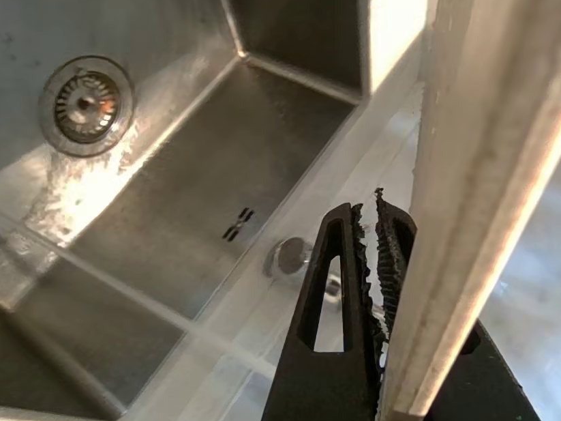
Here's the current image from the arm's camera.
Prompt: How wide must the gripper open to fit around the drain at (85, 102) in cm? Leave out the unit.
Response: 10.7

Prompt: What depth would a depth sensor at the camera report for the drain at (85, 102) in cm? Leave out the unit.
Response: 48.9

